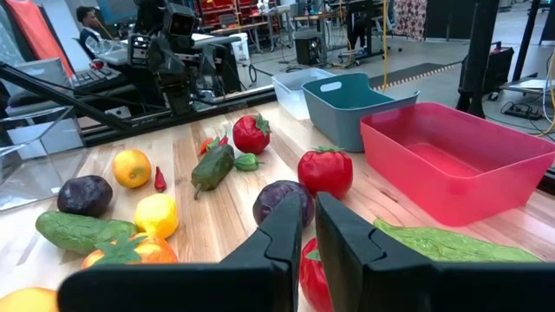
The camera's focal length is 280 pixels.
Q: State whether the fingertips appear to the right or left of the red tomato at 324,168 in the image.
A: left
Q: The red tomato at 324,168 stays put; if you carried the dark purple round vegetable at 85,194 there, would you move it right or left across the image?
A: right
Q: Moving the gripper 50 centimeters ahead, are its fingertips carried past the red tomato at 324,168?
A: Yes.
